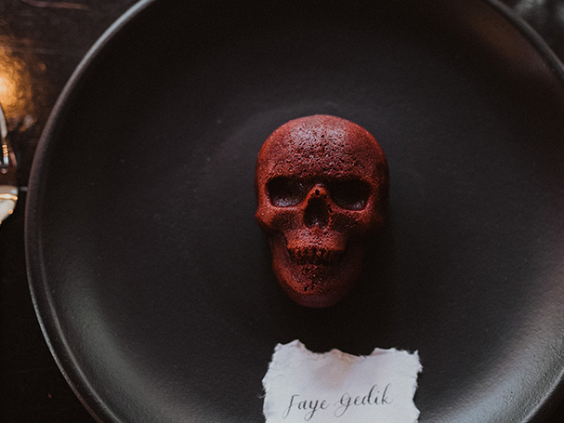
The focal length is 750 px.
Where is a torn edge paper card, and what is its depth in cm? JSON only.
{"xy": [339, 401], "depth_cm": 35.4}
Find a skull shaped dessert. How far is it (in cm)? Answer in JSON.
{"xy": [320, 204], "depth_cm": 33.9}
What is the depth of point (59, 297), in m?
0.347
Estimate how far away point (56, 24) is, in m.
0.394
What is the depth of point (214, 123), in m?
0.378
